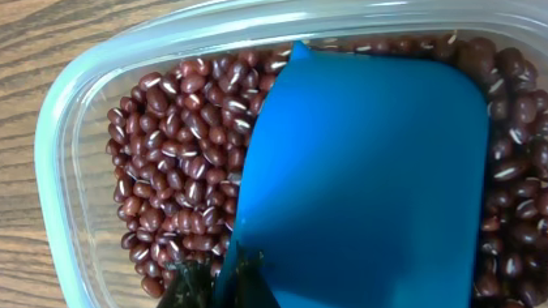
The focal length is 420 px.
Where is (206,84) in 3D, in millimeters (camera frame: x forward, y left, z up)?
(130, 21, 22)

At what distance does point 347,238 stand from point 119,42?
0.076 metres

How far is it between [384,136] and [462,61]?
34 millimetres

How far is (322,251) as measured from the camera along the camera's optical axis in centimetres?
10.3

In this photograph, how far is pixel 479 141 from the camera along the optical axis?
110 millimetres

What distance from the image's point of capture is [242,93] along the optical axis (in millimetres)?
128

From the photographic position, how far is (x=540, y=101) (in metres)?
0.116

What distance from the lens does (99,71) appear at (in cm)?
11.3

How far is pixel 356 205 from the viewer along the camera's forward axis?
0.337 ft

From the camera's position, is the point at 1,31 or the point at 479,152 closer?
the point at 479,152

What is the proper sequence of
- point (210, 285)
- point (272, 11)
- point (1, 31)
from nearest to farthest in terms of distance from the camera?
1. point (210, 285)
2. point (272, 11)
3. point (1, 31)

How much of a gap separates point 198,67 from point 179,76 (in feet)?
0.033

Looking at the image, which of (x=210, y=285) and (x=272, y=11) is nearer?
(x=210, y=285)

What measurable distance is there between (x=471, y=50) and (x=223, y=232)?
89 mm

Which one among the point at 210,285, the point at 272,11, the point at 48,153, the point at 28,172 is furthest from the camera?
the point at 28,172

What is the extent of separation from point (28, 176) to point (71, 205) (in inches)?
4.26

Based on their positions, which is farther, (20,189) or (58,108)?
(20,189)

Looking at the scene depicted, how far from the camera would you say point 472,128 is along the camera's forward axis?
0.359 ft

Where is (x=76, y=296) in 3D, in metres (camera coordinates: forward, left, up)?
(0.136, 0.065, -0.047)

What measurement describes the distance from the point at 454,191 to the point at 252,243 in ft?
0.163

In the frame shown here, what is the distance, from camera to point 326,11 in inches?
3.87

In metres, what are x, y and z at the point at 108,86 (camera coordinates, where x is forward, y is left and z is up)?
(0.126, 0.051, 0.021)

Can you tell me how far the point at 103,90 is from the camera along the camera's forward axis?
0.125 m
